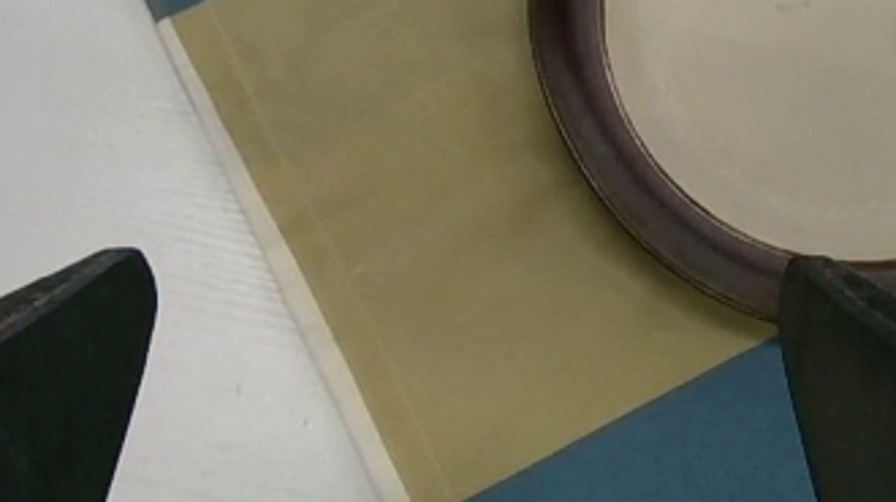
Which side border of the image, left or right, has less space between it and the plate seen at x=851, y=20?
a. left
b. right
b
If this photo were rotated 90 degrees clockwise, would the plate seen at x=851, y=20 end up nearer the top or bottom?
a. top
b. bottom
b
